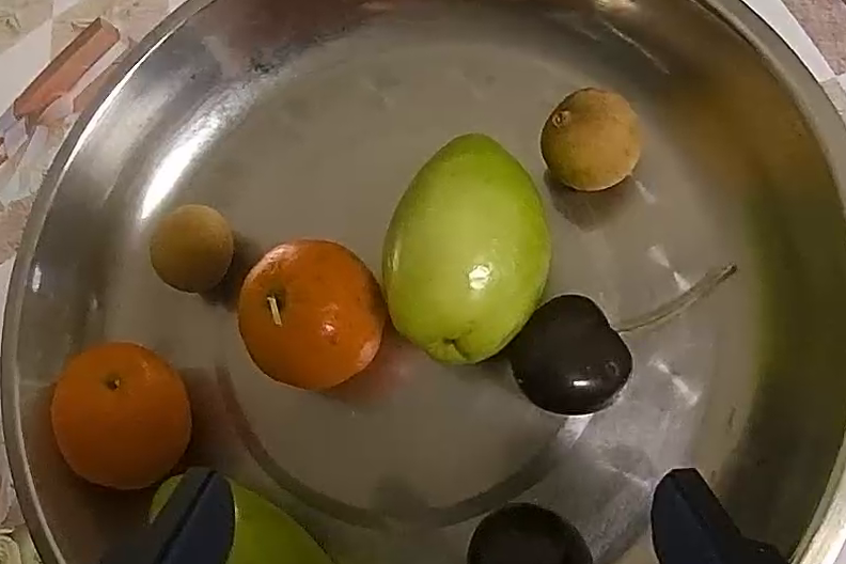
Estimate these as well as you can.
<question>Rotating the image by a full turn, which half holds the dark fruit seen at (568, 359), right or left?
[a] right
[b] left</question>
<answer>[a] right</answer>
<question>If you swept your eyes up from the bottom edge of the picture, which of the green fruit seen at (468, 248) or the dark fruit seen at (568, 359) would you come to first?
[a] the green fruit
[b] the dark fruit</question>
<answer>[b] the dark fruit</answer>
